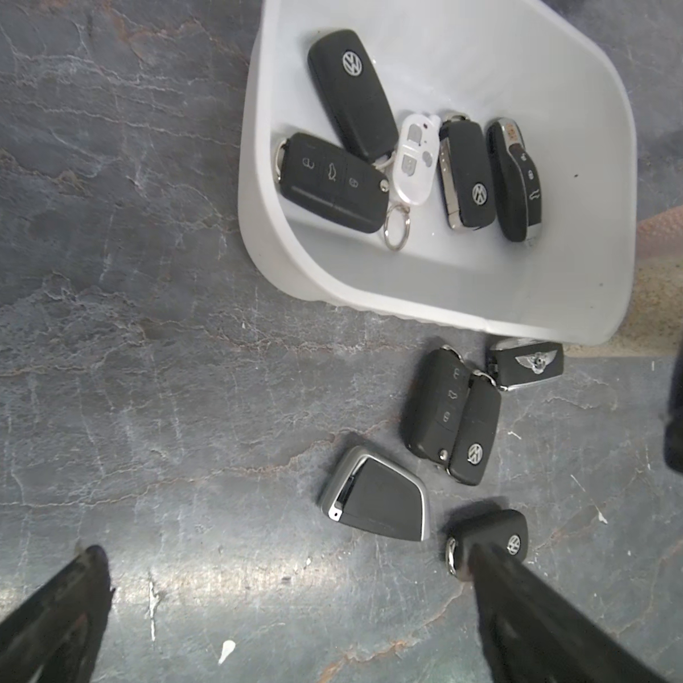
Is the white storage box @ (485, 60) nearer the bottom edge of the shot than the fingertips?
no
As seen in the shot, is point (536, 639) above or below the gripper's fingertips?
below
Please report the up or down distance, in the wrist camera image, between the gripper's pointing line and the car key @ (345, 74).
116 mm up
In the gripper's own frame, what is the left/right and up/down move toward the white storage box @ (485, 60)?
117 mm to the right / 127 mm up
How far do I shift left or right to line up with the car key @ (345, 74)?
30 mm to the right
